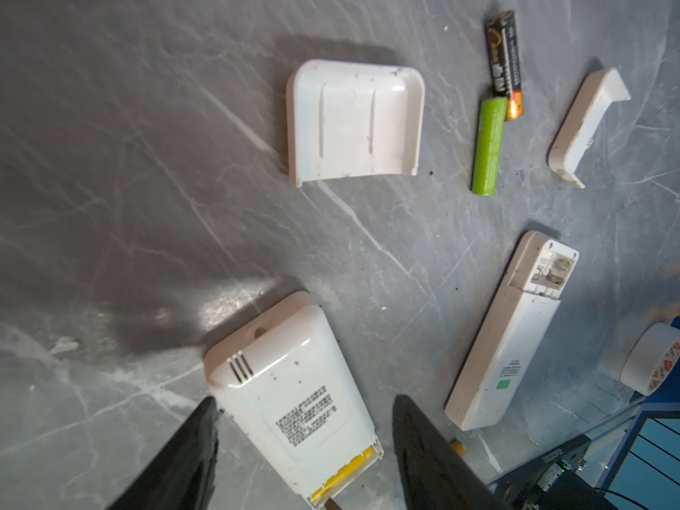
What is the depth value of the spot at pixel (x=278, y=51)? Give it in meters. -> about 0.093 m
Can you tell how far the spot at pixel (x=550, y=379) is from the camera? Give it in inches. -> about 12.5 in
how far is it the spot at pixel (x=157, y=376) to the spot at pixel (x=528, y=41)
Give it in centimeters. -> about 22.4 cm
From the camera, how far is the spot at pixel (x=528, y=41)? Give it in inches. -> about 6.0 in
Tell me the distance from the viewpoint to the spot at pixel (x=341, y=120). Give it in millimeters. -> about 110 mm
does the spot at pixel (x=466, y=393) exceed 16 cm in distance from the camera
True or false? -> true
